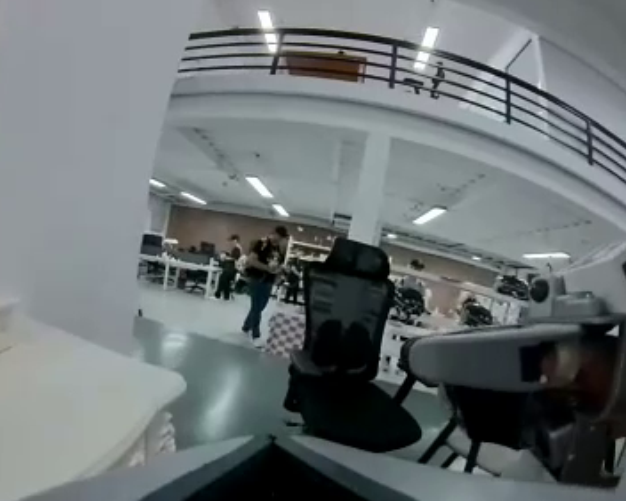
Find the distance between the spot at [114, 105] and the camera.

About 63.1cm

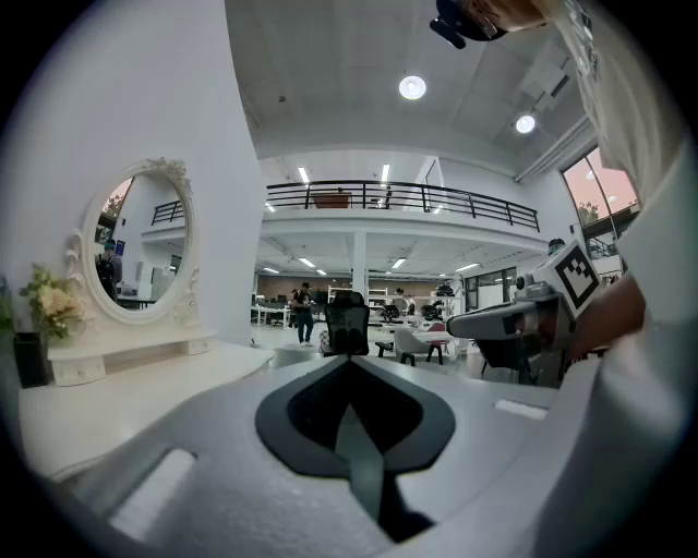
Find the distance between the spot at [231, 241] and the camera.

About 104.0cm

